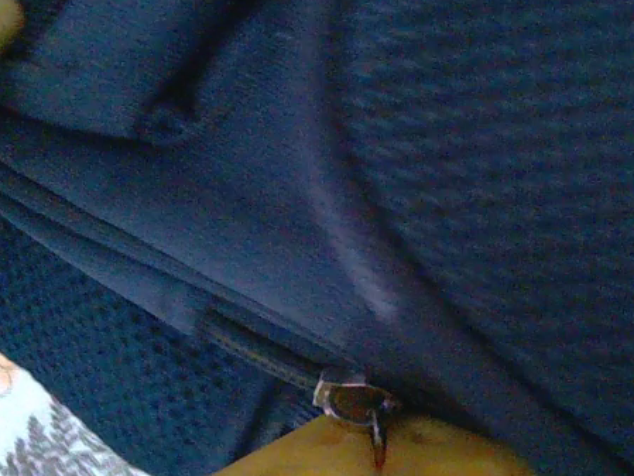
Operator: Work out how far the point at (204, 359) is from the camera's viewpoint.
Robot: about 4.2 inches
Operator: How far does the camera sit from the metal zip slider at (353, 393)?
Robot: about 3.3 inches
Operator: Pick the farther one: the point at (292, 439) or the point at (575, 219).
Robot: the point at (292, 439)
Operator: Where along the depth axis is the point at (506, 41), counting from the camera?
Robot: about 2.3 inches
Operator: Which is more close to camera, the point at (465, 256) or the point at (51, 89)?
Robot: the point at (465, 256)
